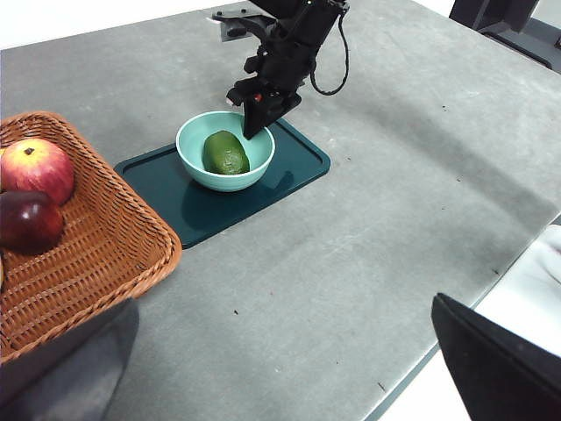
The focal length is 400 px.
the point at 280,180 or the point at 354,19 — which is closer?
the point at 280,180

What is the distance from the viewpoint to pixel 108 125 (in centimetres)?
58.4

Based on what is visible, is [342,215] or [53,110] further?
[53,110]

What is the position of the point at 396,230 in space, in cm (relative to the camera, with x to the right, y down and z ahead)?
(14.3, 2.5, 51.9)

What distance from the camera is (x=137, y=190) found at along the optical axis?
504mm

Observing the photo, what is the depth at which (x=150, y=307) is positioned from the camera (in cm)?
40.6

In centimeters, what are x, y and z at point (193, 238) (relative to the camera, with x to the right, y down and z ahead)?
(-10.9, 3.2, 46.4)

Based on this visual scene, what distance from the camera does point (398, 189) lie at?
572 mm

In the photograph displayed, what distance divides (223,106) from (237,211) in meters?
0.233

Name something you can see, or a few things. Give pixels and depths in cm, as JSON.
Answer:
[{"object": "dark tray", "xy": [219, 206], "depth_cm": 50.4}, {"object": "dull green avocado", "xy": [225, 153], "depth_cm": 50.2}, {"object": "dark maroon fruit", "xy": [29, 221], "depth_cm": 38.2}, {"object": "teal bowl", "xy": [195, 168], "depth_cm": 47.3}, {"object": "wicker basket", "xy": [96, 254], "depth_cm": 42.7}, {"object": "red-orange fruit", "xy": [36, 169], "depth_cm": 41.3}]

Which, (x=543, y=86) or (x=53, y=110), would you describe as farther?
(x=543, y=86)

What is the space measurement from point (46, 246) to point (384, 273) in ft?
1.203

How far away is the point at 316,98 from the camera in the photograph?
2.301 feet

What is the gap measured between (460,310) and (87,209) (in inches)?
17.79

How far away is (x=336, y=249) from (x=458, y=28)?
787mm

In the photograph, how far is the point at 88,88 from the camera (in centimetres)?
63.9

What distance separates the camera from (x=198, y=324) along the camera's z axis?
1.312ft

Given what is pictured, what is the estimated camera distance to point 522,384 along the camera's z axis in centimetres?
8.1
